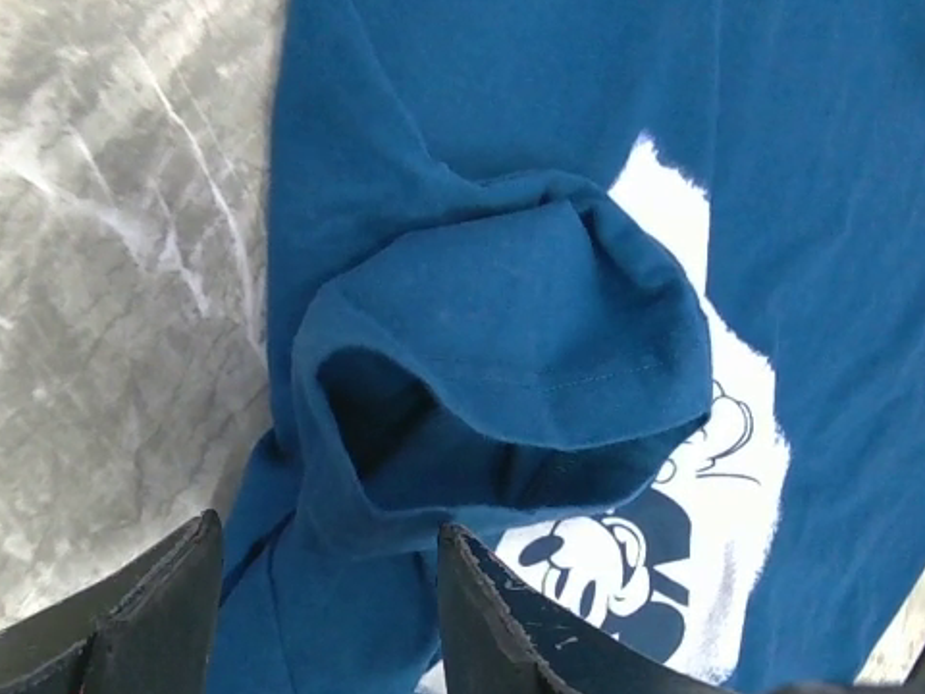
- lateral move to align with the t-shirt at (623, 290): 3.2 inches to the right.
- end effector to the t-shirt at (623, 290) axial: 3.6 inches.
